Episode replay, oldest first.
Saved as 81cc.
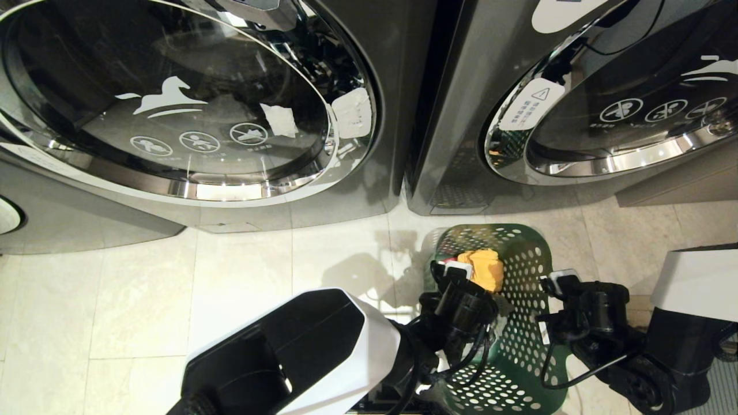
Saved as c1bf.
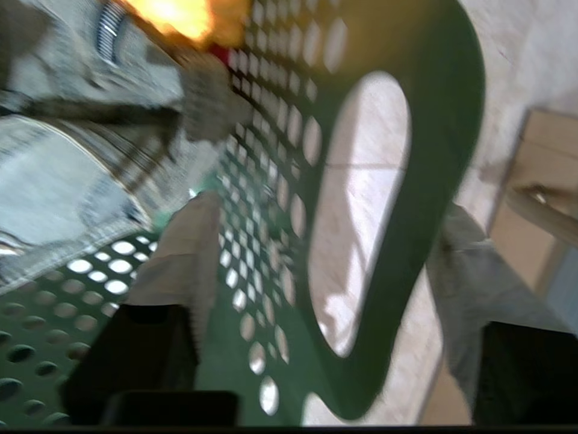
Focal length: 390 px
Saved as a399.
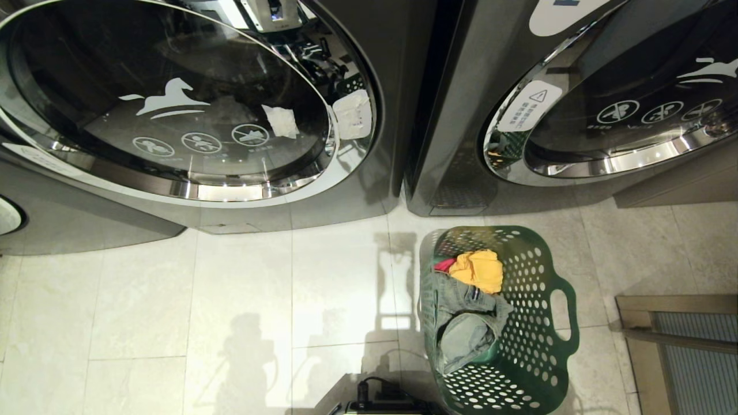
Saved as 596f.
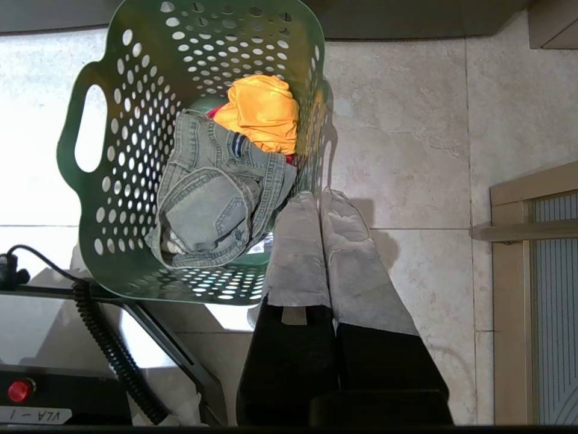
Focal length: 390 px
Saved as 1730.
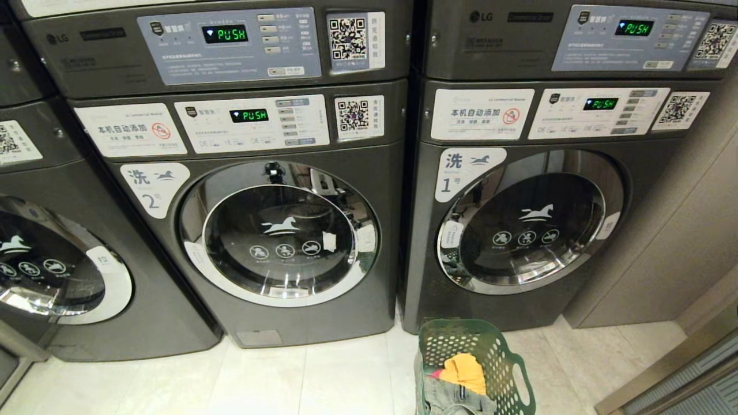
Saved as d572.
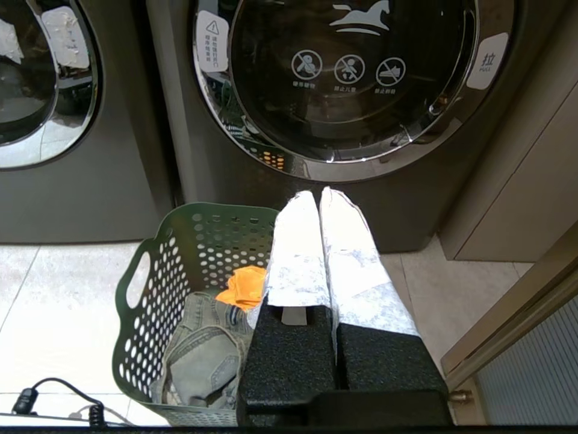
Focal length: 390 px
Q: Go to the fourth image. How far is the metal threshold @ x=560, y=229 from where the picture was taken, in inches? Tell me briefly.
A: Around 19.3 in.
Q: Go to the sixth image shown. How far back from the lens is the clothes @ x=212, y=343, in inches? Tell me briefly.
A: About 30.3 in from the camera.
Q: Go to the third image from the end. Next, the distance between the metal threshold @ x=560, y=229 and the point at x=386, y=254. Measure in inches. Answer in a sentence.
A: They're about 12.6 in apart.
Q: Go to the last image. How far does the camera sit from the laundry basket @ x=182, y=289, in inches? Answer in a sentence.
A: I'd estimate 34.6 in.
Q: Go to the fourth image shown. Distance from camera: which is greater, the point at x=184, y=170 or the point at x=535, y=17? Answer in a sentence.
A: The point at x=535, y=17 lies farther out.
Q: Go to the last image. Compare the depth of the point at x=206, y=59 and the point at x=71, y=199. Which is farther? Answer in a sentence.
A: I think the point at x=71, y=199.
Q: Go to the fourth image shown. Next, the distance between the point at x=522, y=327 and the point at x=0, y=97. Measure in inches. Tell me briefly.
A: About 42.6 in apart.
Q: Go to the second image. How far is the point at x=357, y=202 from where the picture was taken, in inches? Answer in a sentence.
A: I'd estimate 20.1 in.
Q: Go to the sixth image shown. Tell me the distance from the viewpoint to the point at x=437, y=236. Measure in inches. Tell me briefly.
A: Depth: 45.8 in.
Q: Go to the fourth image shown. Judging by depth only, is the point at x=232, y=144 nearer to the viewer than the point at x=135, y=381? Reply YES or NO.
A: NO
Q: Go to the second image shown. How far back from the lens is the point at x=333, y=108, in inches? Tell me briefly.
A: About 5.9 in from the camera.
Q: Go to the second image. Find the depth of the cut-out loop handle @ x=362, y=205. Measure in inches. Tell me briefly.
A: 20.2 in, roughly.
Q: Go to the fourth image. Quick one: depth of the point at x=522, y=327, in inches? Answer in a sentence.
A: It's roughly 26.9 in from the lens.
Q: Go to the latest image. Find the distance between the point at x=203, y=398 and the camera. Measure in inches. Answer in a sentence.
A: It's about 29.2 in away.
